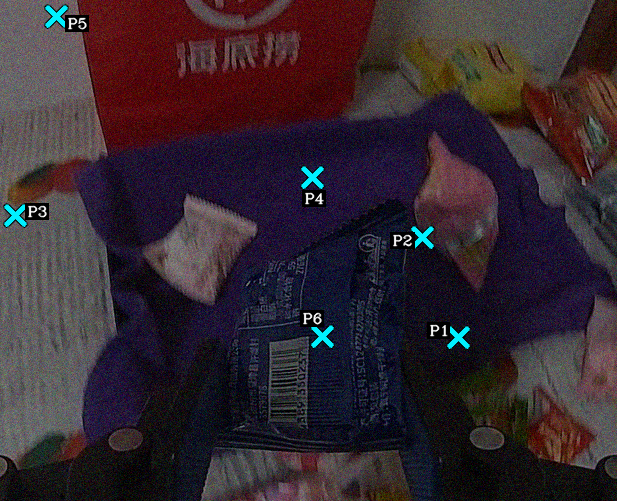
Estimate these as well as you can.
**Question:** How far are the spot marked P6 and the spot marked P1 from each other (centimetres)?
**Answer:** 17.5 cm

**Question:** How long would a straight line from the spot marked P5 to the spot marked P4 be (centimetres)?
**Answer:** 28.0 cm

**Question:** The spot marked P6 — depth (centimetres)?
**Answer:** 10.7 cm

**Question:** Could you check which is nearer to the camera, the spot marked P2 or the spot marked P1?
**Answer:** The spot marked P1

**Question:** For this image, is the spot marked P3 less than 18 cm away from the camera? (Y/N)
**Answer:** N

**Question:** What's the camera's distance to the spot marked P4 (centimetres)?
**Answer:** 36.5 cm

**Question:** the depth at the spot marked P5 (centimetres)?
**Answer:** 33.7 cm

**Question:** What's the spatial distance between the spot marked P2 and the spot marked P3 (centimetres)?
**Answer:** 31.8 cm

